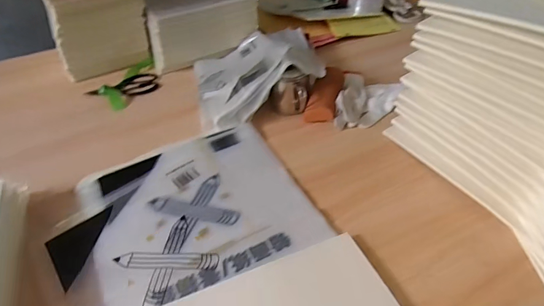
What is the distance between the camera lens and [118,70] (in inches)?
38.49

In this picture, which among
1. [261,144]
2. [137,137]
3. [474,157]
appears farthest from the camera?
[137,137]

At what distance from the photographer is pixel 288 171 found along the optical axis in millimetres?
653

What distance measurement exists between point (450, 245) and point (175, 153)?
18.79 inches

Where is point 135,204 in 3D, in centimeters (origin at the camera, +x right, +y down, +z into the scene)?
(-22.6, 8.6, 61.2)

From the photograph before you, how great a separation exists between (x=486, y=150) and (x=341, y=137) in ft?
0.835

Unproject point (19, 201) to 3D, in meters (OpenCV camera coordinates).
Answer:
(-0.392, 0.075, 0.575)

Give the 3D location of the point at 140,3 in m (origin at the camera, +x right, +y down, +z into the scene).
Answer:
(-0.330, -0.373, 0.927)

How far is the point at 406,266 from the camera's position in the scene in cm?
49.7

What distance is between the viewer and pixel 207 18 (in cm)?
93.7

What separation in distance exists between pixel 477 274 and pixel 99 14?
0.946 metres

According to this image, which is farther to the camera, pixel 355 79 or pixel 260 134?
pixel 355 79

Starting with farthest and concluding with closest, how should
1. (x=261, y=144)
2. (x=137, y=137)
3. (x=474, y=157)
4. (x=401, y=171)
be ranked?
(x=137, y=137) → (x=261, y=144) → (x=401, y=171) → (x=474, y=157)

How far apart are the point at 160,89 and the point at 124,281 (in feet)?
1.698

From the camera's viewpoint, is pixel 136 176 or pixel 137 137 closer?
pixel 136 176

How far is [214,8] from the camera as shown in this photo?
3.058 feet

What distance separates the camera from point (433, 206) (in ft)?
1.853

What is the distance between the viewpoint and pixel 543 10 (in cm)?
43.6

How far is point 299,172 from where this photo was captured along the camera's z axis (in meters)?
0.650

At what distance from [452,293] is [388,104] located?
1.349 ft

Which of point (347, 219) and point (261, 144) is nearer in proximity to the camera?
point (347, 219)

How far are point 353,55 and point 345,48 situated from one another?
0.031 metres

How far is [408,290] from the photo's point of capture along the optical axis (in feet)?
1.546
